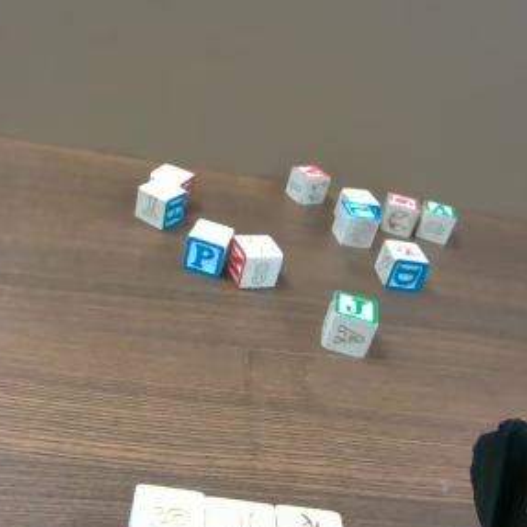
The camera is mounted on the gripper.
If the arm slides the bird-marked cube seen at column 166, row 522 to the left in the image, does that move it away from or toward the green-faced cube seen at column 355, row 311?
Away from
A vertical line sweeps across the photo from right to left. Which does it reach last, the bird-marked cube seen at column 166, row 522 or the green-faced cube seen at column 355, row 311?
The bird-marked cube
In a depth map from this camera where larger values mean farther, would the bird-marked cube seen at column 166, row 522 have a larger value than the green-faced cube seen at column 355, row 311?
No
